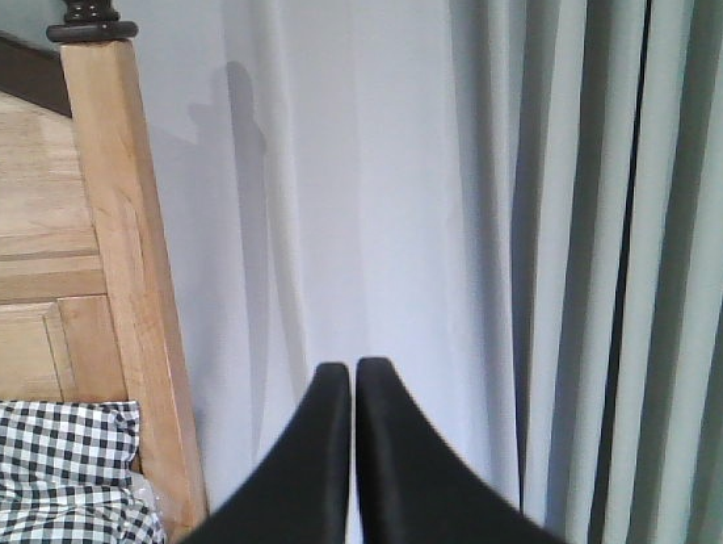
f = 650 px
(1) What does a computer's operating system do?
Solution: It manages the computer's hardware and lets other programs run on it.
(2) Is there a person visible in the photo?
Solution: No, nobody is visible.
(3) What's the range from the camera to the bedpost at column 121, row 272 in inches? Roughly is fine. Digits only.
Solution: 30
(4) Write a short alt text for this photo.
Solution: A light wooden post with a dark top stands beside pale hanging curtains, with black-and-white checked fabric at the lower left.
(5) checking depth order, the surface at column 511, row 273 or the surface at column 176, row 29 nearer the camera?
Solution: surface at column 176, row 29
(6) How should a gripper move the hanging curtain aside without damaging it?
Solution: Pinch a fold of the cloth gently and draw it sideways slowly, without pulling it down hard.
